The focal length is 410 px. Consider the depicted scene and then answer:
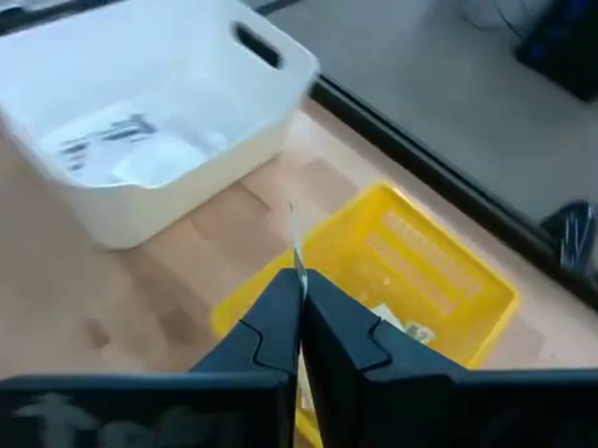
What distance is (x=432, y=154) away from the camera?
0.37 m

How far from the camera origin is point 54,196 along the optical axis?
27.4cm

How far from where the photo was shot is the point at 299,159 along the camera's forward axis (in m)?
0.35

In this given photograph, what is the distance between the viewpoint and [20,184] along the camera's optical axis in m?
0.27

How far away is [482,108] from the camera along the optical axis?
207.9 centimetres

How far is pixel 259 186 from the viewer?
0.32 metres

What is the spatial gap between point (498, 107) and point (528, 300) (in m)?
2.08

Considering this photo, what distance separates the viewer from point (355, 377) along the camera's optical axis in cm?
6.2

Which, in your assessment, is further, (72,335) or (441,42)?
(441,42)

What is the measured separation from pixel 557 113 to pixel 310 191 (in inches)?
93.05

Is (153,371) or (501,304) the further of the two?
(501,304)

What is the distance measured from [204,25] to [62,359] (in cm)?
27.5

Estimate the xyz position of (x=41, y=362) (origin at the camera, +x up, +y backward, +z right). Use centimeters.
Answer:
(-7.8, -21.6, -14.5)

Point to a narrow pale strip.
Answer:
(297, 250)

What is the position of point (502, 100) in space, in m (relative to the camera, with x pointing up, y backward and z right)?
(0.641, -2.161, 1.045)

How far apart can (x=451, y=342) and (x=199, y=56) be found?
306 mm

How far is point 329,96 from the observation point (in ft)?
1.27

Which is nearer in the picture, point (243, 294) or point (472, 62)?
point (243, 294)
